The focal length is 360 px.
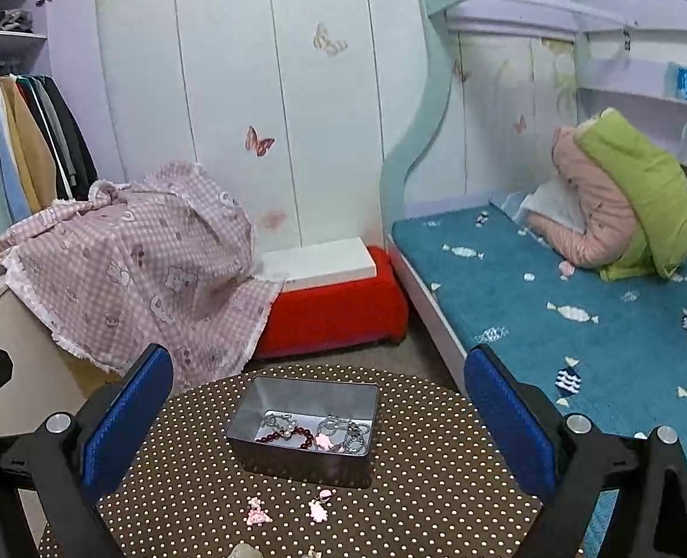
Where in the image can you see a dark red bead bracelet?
[285,432]

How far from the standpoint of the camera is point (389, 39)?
4.167 ft

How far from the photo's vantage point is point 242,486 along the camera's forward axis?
0.339 metres

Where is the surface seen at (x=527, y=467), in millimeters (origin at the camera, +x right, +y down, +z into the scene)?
(45, 47, 72)

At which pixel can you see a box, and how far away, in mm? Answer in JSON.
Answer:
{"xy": [300, 461], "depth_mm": 321}

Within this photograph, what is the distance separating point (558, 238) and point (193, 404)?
4.286 ft

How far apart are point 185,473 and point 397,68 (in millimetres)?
1535

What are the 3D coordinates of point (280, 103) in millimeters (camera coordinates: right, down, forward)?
(-250, -709, 1345)

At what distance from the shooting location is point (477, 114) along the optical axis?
1465 millimetres

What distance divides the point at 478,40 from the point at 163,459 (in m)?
1.783

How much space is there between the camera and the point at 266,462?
33.6cm

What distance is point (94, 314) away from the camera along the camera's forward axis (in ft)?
2.669

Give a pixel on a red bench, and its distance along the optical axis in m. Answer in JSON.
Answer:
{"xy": [335, 309], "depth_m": 1.411}

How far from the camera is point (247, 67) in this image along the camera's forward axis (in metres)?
1.249

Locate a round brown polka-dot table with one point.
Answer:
[412,557]

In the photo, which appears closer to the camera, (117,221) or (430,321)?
(117,221)

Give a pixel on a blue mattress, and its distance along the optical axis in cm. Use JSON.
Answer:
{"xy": [613, 333], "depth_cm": 81.6}

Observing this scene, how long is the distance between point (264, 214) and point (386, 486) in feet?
4.529

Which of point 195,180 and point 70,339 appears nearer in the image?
point 70,339

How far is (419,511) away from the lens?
30.1 cm

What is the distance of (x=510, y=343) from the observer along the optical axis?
885mm

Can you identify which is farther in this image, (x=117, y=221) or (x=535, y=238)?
(x=535, y=238)
